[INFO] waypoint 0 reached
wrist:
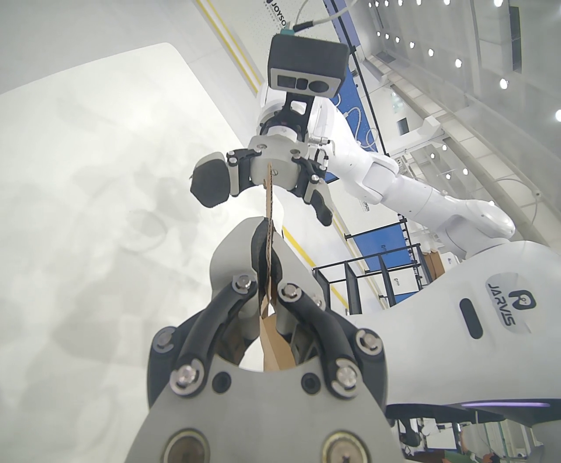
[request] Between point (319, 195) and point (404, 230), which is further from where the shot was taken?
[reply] point (404, 230)
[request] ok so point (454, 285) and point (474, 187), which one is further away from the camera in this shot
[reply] point (474, 187)
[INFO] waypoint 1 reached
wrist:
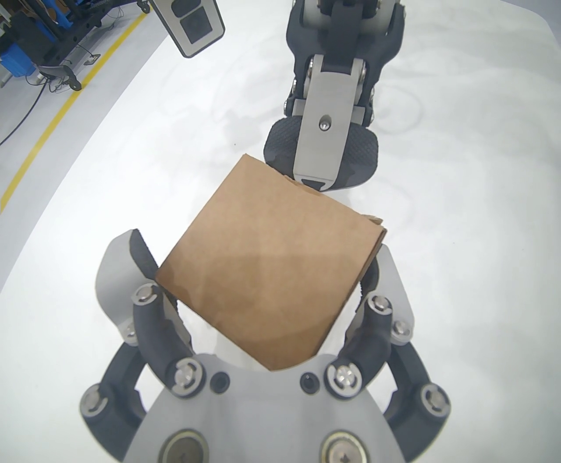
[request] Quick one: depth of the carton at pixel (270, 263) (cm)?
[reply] 9.3
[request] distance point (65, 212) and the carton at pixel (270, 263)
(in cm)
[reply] 26.1
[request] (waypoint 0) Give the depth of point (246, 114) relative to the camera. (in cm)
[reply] 220.7
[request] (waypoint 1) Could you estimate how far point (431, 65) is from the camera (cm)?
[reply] 23.4
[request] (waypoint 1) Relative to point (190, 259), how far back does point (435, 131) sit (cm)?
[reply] 10.8
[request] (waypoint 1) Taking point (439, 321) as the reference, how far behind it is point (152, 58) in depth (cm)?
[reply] 14.2
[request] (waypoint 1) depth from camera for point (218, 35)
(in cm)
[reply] 13.2
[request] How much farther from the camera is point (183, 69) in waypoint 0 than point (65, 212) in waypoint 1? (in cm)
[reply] 28.1
